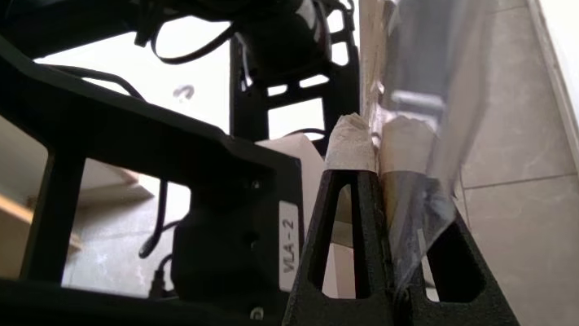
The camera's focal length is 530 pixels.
Pixel (566, 162) is how far from the camera? Measure in m. -> 1.34
Depth estimate for pixel (511, 15), please. Measure in m. -> 1.62
Which one is closer up, pixel (91, 239) or pixel (252, 316)? -> pixel (252, 316)
Compute the norm of the vector from pixel (252, 316) to pixel (511, 15). Measure in m. -> 1.67
Relative to the camera, is pixel (148, 131) farther off than pixel (132, 236)? True or false? -> False
From this vantage point, how far off is pixel (140, 130)? Measure in m. -> 0.21
